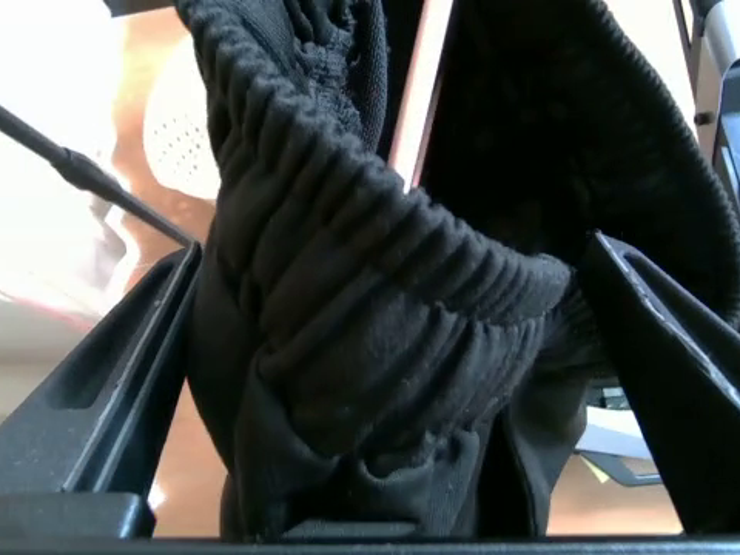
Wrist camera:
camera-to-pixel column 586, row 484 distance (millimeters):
1117
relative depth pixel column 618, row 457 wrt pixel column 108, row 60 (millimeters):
-669
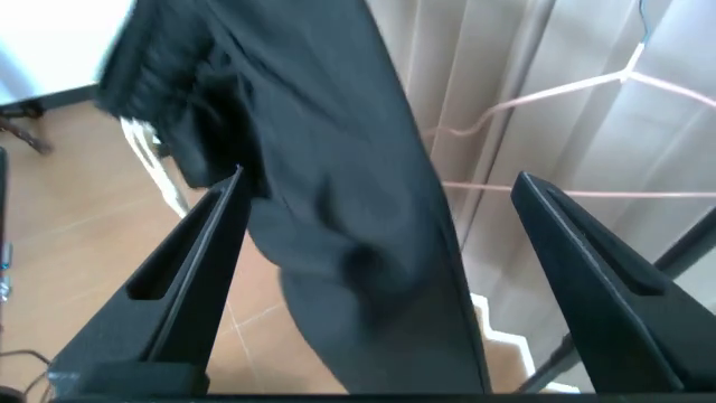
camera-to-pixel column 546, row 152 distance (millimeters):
892
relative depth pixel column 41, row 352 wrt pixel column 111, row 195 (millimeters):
-506
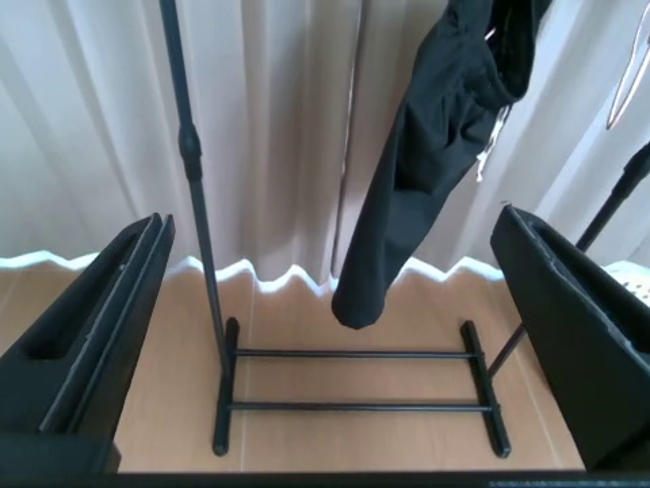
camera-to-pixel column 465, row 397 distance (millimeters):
1361
